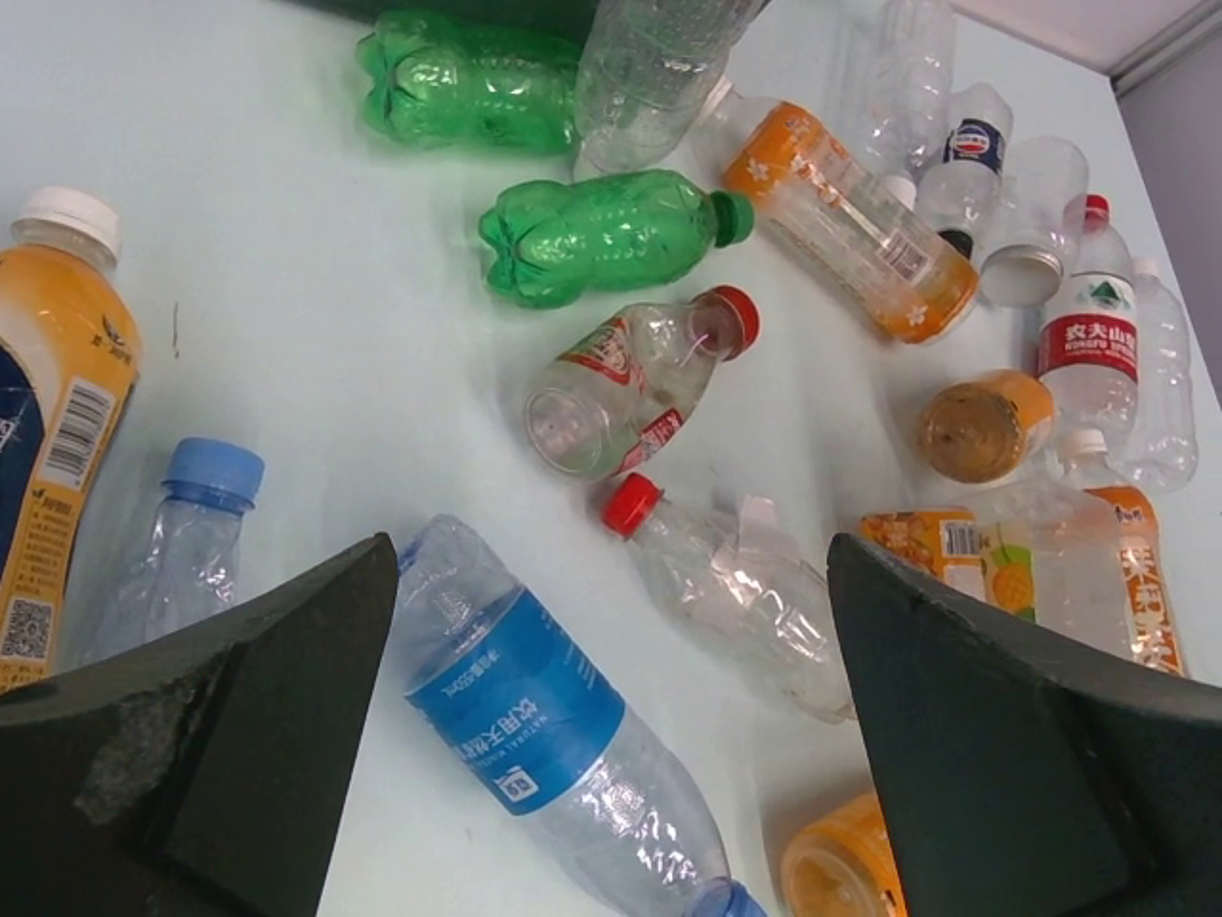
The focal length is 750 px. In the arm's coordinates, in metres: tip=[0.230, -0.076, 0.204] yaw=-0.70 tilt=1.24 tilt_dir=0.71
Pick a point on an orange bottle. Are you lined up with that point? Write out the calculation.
Orange bottle: pixel (770, 148)
Spot straight below the gripper: (440, 629)
Gap right in the image ≈ 0.173 m
Gap up in the image ≈ 0.283 m
Image right, in the arm's axes = (cos(yaw), sin(yaw)) = (cos(-0.70), sin(-0.70)) = (0.765, -0.644)
Image up, in the arm's axes = (-sin(yaw), cos(yaw)) = (0.644, 0.765)
Move = gap right × image right + gap up × image up = 0.173 × (0.765, -0.644) + 0.283 × (0.644, 0.765) = (0.315, 0.105) m
New position = tip + move = (0.230, -0.076) + (0.315, 0.105) = (0.545, 0.029) m
Length of the move = √(0.315² + 0.105²) = 0.332 m
Lined up (within 0.02 m)? 0.332 ≥ 0.02, so no
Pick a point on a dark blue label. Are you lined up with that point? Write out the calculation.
Dark blue label: pixel (524, 707)
Spot straight below the gripper: (440, 629)
Gap right in the image ≈ 0.030 m
Gap up in the image ≈ -0.028 m
Image right, in the arm's axes = (cos(yaw), sin(yaw)) = (cos(-0.70), sin(-0.70)) = (0.765, -0.644)
Image up, in the arm's axes = (-sin(yaw), cos(yaw)) = (0.644, 0.765)
Move = gap right × image right + gap up × image up = 0.030 × (0.765, -0.644) + (-0.028) × (0.644, 0.765) = (0.005, -0.041) m
New position = tip + move = (0.230, -0.076) + (0.005, -0.041) = (0.235, -0.117) m
Length of the move = √(0.005² + (-0.041)²) = 0.041 m
Lined up (within 0.02 m)? 0.041 ≥ 0.02, so no
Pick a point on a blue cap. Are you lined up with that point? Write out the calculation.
Blue cap: pixel (205, 463)
Spot straight below the gripper: (440, 629)
Gap right in the image ≈ -0.088 m
Gap up in the image ≈ 0.058 m
Image right, in the arm's axes = (cos(yaw), sin(yaw)) = (cos(-0.70), sin(-0.70)) = (0.765, -0.644)
Image up, in the arm's axes = (-sin(yaw), cos(yaw)) = (0.644, 0.765)
Move = gap right × image right + gap up × image up = -0.088 × (0.765, -0.644) + 0.058 × (0.644, 0.765) = (-0.030, 0.101) m
New position = tip + move = (0.230, -0.076) + (-0.030, 0.101) = (0.200, 0.025) m
Length of the move = √((-0.030)² + 0.101²) = 0.105 m
Lined up (within 0.02 m)? 0.105 ≥ 0.02, so no
